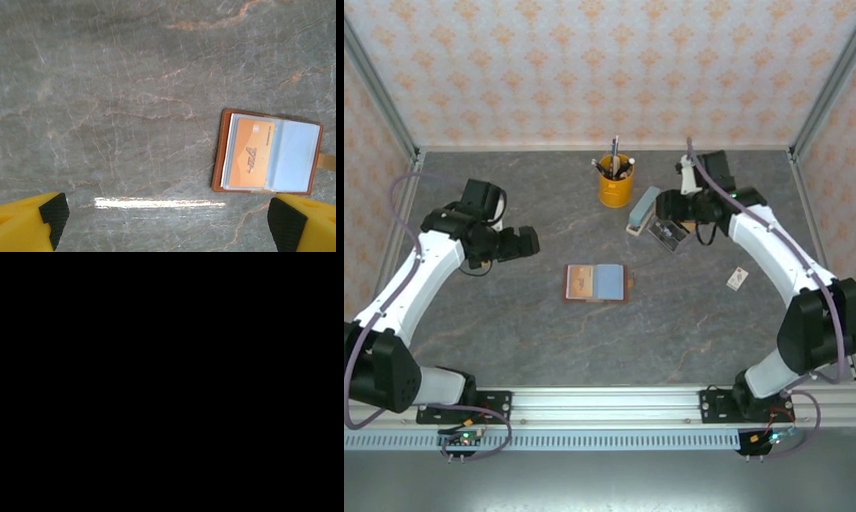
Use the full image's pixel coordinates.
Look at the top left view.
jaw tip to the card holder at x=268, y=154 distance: 21.7 centimeters
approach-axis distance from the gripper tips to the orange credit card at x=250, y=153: 15.1 centimeters
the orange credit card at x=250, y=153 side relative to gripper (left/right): right
